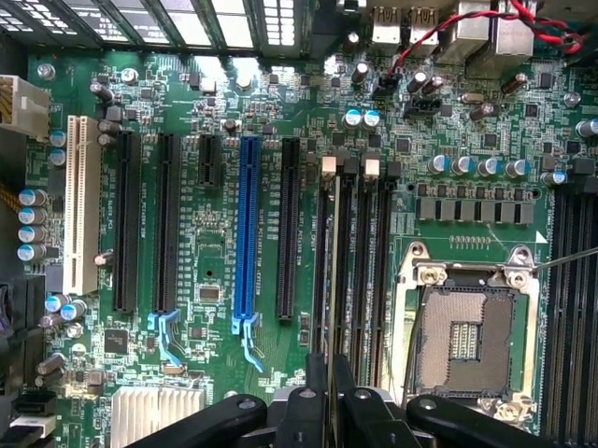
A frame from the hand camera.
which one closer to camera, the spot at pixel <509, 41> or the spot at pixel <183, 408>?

The spot at pixel <509, 41>.

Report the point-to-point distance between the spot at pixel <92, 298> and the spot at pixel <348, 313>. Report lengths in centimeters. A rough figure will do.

13 centimeters.

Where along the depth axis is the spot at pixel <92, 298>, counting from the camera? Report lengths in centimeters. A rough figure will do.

19 centimeters.

